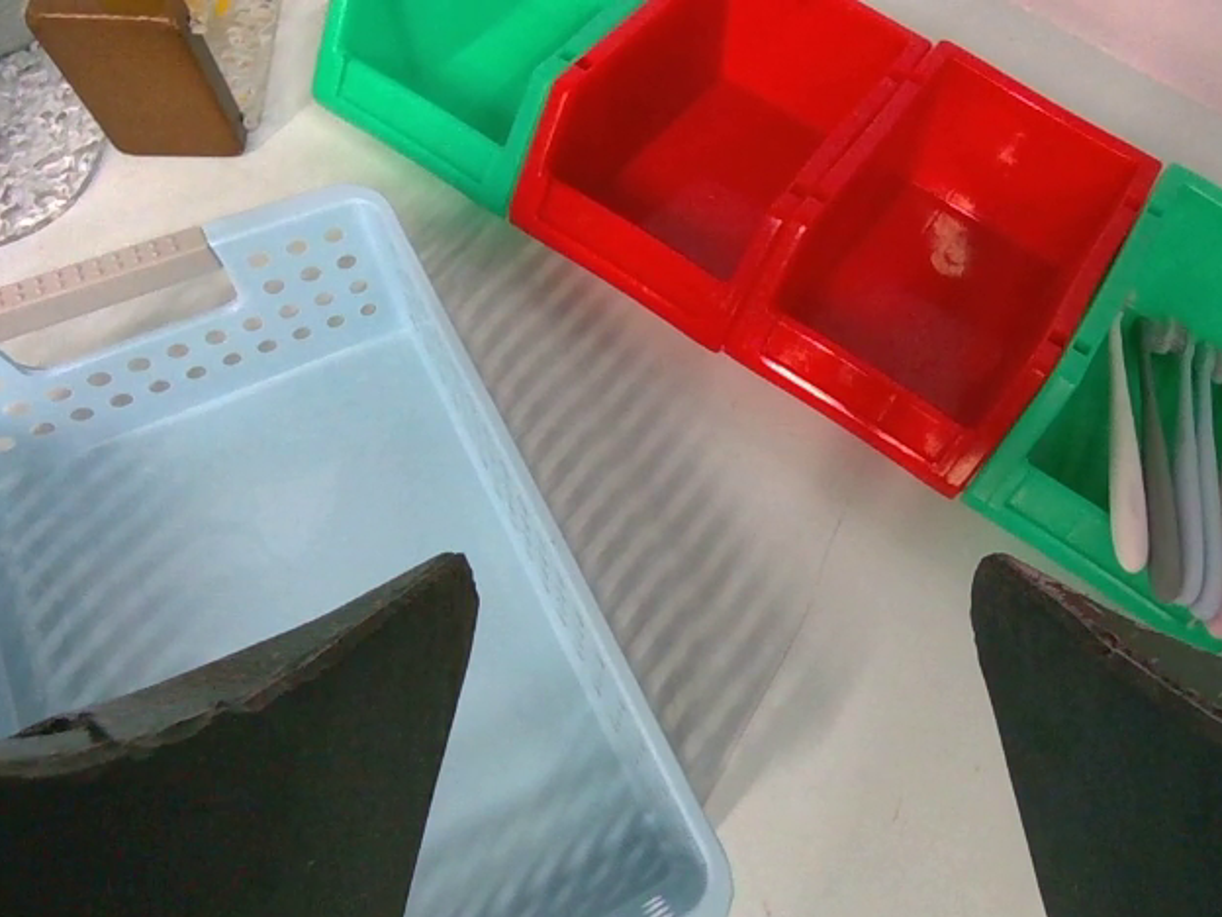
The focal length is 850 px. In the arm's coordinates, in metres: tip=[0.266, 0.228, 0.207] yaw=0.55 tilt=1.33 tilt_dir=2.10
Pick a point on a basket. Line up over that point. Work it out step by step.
Basket: pixel (171, 490)
Where the gripper would land: (690, 739)
Gap right in the picture ≈ -0.218 m
Gap up in the picture ≈ 0.094 m
Picture right, in the arm's axes = (cos(yaw), sin(yaw)) = (cos(0.55), sin(0.55)) = (0.853, 0.523)
Picture up, in the arm's axes = (-sin(yaw), cos(yaw)) = (-0.523, 0.853)
Move = gap right * picture right + gap up * picture up = -0.218 * (0.853, 0.523) + 0.094 * (-0.523, 0.853) = (-0.235, -0.034) m
New position = tip + move = (0.266, 0.228) + (-0.235, -0.034) = (0.031, 0.194) m
Length of the move = sqrt((-0.235)^2 + (-0.034)^2) = 0.237 m
Lined up already (within 0.02 m)? 0.237 >= 0.02, so no
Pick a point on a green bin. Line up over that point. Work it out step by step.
Green bin: pixel (1215, 269)
Where the gripper would land: (690, 739)
Gap right in the picture ≈ 0.243 m
Gap up in the picture ≈ 0.210 m
Picture right, in the arm's axes = (cos(yaw), sin(yaw)) = (cos(0.55), sin(0.55)) = (0.853, 0.523)
Picture up, in the arm's axes = (-sin(yaw), cos(yaw)) = (-0.523, 0.853)
Move = gap right * picture right + gap up * picture up = 0.243 * (0.853, 0.523) + 0.210 * (-0.523, 0.853) = (0.097, 0.306) m
New position = tip + move = (0.266, 0.228) + (0.097, 0.306) = (0.363, 0.534) m
Length of the move = sqrt(0.097^2 + 0.306^2) = 0.321 m
Lined up already (within 0.02 m)? 0.321 >= 0.02, so no
